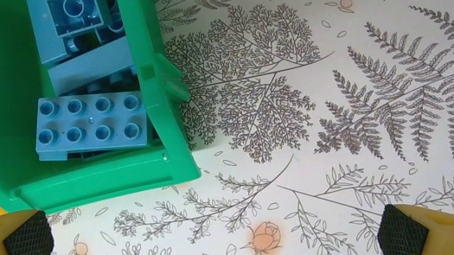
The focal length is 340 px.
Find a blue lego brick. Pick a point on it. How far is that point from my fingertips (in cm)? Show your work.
Where the fingertips would meet: pixel (215, 223), depth: about 9.3 cm
Blue lego brick: pixel (88, 124), depth: about 19.2 cm
Forward = object depth - fingertip depth = 19.2 - 9.3 = 9.9 cm
Right of the fingertips: about -7.1 cm
Down from the fingertips: about -1.8 cm
Straight-line distance = sqrt(forward^2 + right^2 + down^2) = sqrt(9.9^2 + (-7.1)^2 + (-1.8)^2) = 12.3 cm
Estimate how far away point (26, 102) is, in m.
0.23
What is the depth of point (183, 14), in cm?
24.4
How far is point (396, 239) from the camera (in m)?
0.09
